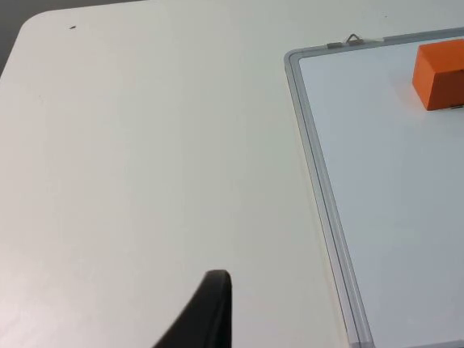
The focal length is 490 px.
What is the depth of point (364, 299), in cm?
40.1
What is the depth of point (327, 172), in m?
0.491
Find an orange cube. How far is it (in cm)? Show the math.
Position in the image: (446, 74)
Edges: (442, 41), (452, 107)
Apparent span = √((452 − 442)² + (107 − 41)²) = 67 px
True span ≈ 7.0 cm
Distance from the camera = focal length × true span ÷ apparent span = 490 × 7.0 ÷ 67 = 51.2 cm
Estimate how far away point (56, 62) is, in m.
0.656
